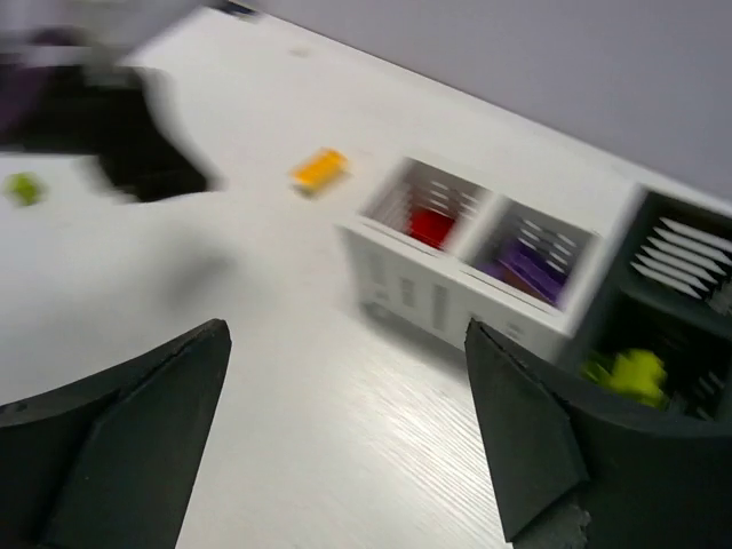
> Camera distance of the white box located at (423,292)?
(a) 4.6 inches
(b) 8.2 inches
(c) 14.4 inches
c
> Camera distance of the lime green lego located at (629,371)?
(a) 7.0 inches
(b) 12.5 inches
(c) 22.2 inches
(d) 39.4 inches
b
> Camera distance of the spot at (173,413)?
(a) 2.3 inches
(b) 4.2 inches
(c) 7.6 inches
b
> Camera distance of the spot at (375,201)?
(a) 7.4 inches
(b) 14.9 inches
b
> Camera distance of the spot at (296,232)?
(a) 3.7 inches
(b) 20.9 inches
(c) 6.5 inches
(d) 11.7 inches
b
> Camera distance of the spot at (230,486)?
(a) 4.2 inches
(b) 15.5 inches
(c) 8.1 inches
b
